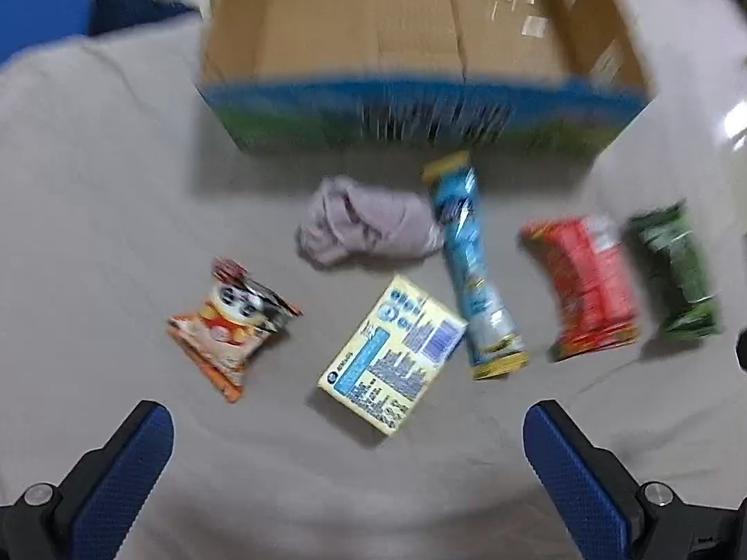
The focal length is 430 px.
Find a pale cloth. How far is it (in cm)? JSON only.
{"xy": [349, 218], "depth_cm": 28.6}
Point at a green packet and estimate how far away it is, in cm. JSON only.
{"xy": [662, 236], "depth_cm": 26.9}
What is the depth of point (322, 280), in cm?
29.0
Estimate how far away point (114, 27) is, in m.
0.640
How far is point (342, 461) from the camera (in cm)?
27.4
